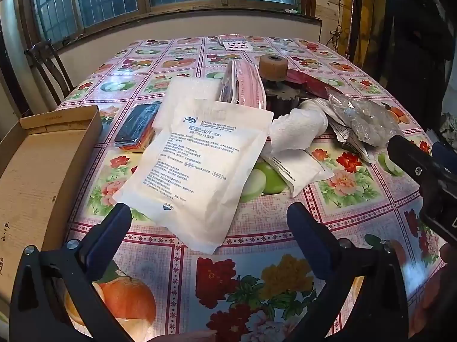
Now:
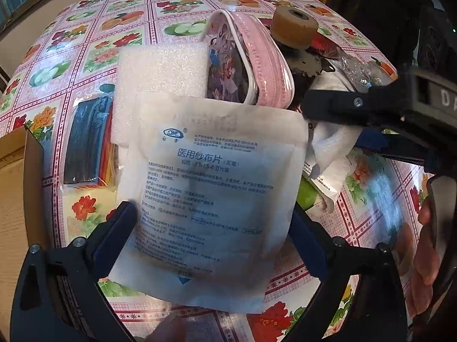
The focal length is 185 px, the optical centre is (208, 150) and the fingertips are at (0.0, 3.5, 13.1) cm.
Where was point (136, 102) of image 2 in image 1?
[174, 105]
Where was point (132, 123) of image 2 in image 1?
[168, 117]
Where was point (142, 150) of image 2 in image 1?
[170, 127]
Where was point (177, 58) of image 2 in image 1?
[202, 86]
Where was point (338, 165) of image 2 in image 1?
[308, 166]
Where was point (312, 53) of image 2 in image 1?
[293, 87]
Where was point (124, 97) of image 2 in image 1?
[167, 103]
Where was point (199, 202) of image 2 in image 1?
[192, 154]
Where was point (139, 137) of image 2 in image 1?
[170, 121]
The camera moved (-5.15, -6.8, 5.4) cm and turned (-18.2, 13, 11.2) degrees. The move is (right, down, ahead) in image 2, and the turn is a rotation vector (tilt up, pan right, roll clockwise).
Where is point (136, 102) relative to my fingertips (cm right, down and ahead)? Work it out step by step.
Match in image 1: (174, 105)
Lens distortion: small
Without the rotation = (174, 105) rotated by (18.2, -13, -11.2) degrees = (102, 42)
Shift in y = 42 - 102 = -60 px
Pixels from centre = 42 - 150 = -108 px
Depth = (focal length * move down - pixels from centre * move ahead) / shift = (185 * (-6.8) - (-108) * 5.4) / (-60) = (-1258 - (-583.2)) / (-60) = -674.8 / (-60) = 11.2 cm
Right of the camera ~ -4.8 cm
Down from the camera ~ -3.2 cm
From the fingertips = (right, down, depth) - fingertips = (-4.8, -3.2, 11.2) - (0.0, 3.5, 13.1) = (-4.8, -6.7, -1.9) cm
If I closed now, would that point be between the fingertips? no
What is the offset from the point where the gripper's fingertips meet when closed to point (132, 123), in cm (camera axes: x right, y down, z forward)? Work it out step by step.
Match in image 1: (168, 117)
Lens distortion: small
Without the rotation = (168, 117) rotated by (18.2, -13, -11.2) degrees = (99, 60)
Shift in y = 60 - 123 = -63 px
Pixels from centre = 60 - 150 = -90 px
Depth = (focal length * move down - pixels from centre * move ahead) / shift = (185 * (-6.8) - (-90) * 5.4) / (-63) = (-1258 - (-486)) / (-63) = -772 / (-63) = 12.3 cm
Right of the camera ~ -5.4 cm
Down from the camera ~ -1.9 cm
From the fingertips = (right, down, depth) - fingertips = (-5.4, -1.9, 12.3) - (0.0, 3.5, 13.1) = (-5.4, -5.4, -0.8) cm
If I closed now, would that point be between the fingertips? no
